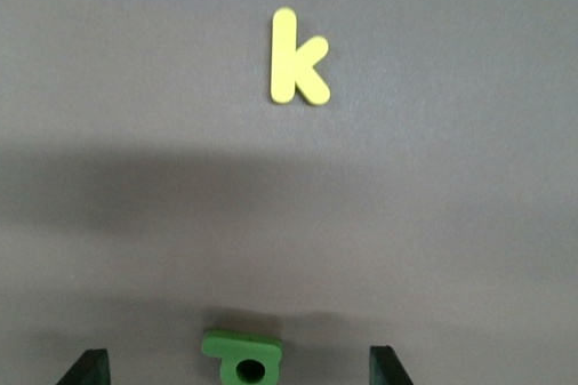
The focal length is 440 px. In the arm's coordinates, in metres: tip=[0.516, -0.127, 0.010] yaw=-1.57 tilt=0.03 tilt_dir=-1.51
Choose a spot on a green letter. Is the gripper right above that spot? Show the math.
Green letter: pixel (243, 362)
Where the gripper would land: (241, 343)
Offset right in the picture: about 0.000 m
Offset up in the picture: about -0.012 m
Picture right, in the arm's axes = (cos(yaw), sin(yaw)) = (cos(-1.57), sin(-1.57)) = (0.001, -1.000)
Picture up, in the arm's axes = (-sin(yaw), cos(yaw)) = (1.000, 0.001)
Move = offset right * picture right + offset up * picture up = 0.000 * (0.001, -1.000) + (-0.012) * (1.000, 0.001) = (-0.012, 0.000) m
Goal = tip + move = (0.516, -0.127) + (-0.012, 0.000) = (0.504, -0.127) m
Distance to move = sqrt((-0.012)^2 + 0.000^2) = 0.012 m
Lined up (within 0.02 m)? 0.012 < 0.02, so yes
